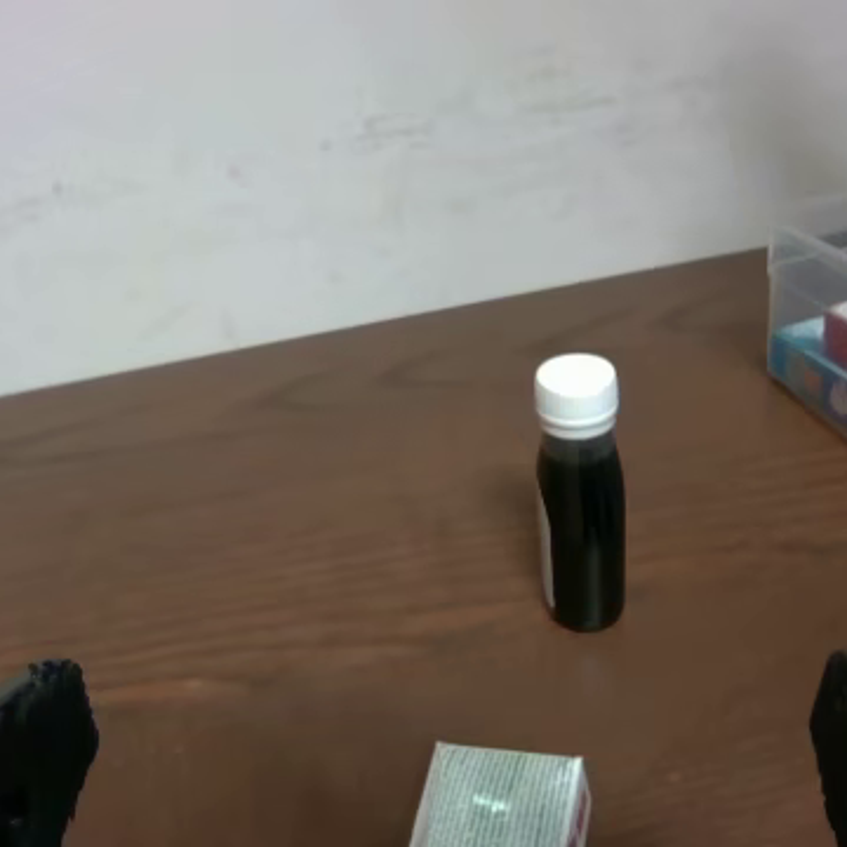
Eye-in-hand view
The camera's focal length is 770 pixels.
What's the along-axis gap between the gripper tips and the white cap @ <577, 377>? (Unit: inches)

7.3 inches

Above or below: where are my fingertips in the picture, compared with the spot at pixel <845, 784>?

above

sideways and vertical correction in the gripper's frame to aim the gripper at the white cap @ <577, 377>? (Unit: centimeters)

5.2 centimeters right and 3.4 centimeters down

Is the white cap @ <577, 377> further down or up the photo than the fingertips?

up

